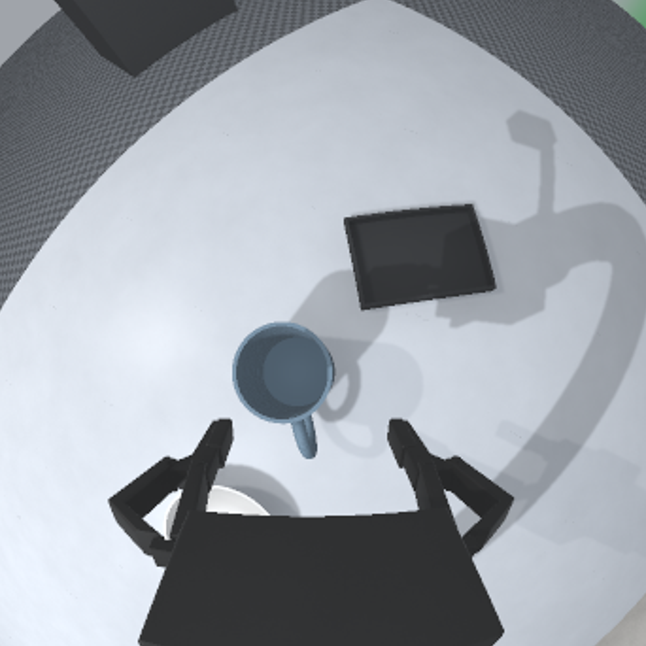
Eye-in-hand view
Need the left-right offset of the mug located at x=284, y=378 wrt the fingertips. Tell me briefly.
21 mm to the left.
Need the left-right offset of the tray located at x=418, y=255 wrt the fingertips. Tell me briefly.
108 mm to the right.
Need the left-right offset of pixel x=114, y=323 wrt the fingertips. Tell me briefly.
222 mm to the left.
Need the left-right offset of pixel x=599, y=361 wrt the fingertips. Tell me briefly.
334 mm to the right.
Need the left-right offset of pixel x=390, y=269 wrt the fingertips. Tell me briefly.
79 mm to the right.
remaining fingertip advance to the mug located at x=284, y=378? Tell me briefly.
128 mm from the fingertips.
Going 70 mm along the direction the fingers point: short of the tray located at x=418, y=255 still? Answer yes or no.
Yes
